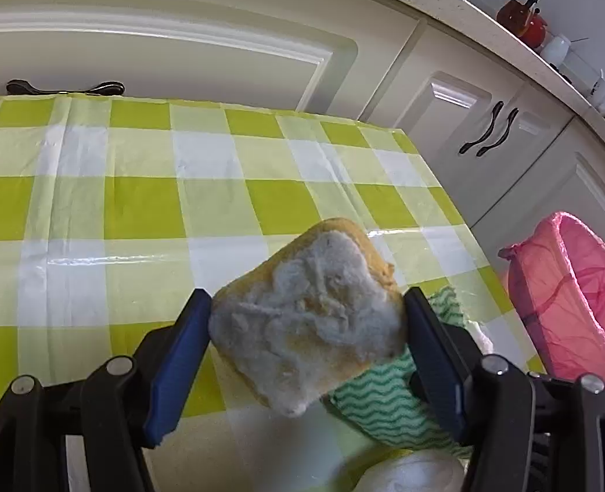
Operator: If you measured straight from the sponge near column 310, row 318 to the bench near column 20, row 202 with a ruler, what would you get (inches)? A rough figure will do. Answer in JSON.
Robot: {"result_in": 9}
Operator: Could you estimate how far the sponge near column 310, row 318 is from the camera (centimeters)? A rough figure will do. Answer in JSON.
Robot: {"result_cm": 11}
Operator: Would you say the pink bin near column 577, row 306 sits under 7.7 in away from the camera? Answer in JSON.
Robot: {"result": false}
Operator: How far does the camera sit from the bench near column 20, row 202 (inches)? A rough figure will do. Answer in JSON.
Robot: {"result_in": 7}
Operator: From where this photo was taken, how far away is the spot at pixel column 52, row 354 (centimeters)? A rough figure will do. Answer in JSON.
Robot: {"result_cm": 15}
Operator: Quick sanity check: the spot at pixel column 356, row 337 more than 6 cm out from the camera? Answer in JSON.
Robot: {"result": true}
